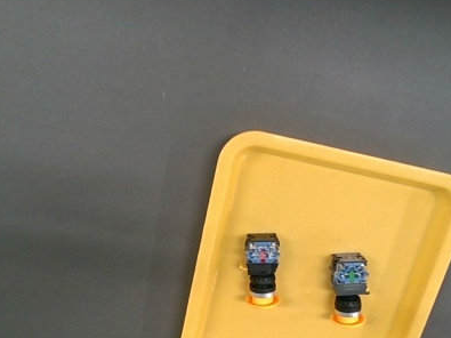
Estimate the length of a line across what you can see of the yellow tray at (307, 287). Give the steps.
Physical span: about 26.3 cm
Opposite edges: (196, 262), (428, 314)
Span in pixels = sqrt((428 - 196)^2 + (314 - 262)^2) = 238 px
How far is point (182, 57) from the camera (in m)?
0.437
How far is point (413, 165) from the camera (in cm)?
46.6
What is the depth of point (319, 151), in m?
0.436
